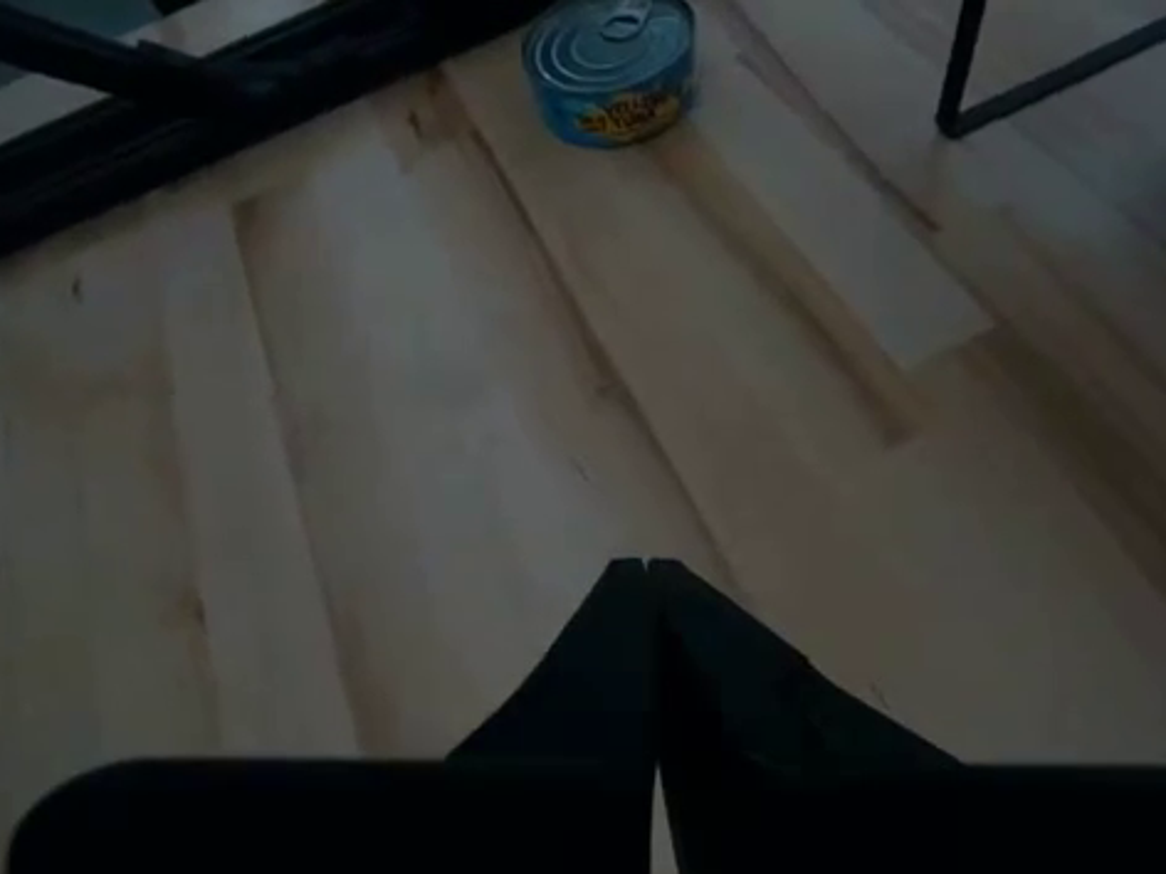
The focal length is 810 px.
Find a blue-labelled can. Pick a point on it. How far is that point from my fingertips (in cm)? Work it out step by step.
Where the fingertips would meet: pixel (645, 582), depth ≈ 10.9 cm
Blue-labelled can: pixel (608, 48), depth ≈ 38.4 cm
Ahead = object depth − fingertip depth = 38.4 − 10.9 = 27.5 cm
Right of the fingertips ≈ 0.9 cm
Down from the fingertips ≈ -20.9 cm
Straight-line distance = √(ahead² + right² + down²) = √(27.5² + 0.9² + (-20.9)²) = 34.6 cm
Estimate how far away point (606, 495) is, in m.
0.299
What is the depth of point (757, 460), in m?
0.294
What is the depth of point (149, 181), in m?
0.451
